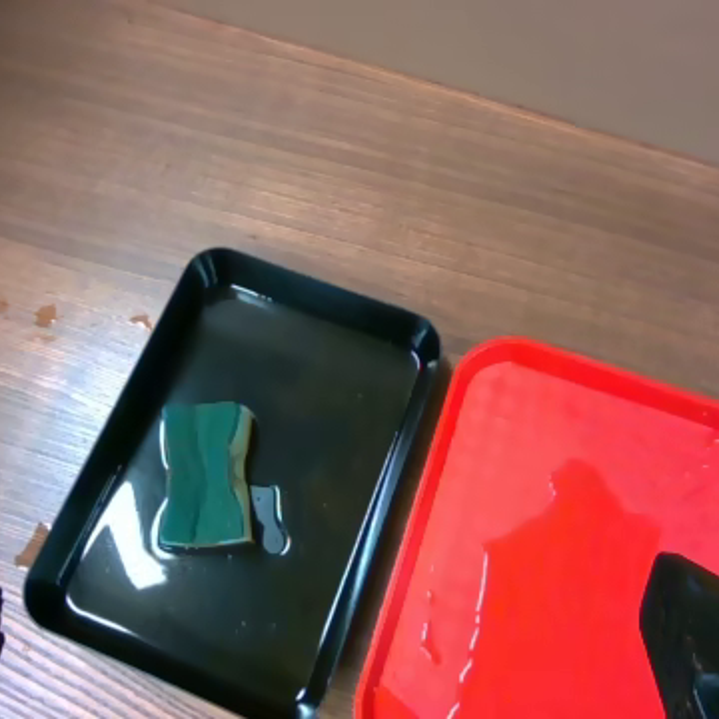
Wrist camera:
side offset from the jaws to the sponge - 7.4 cm to the left
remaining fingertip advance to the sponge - 29.0 cm
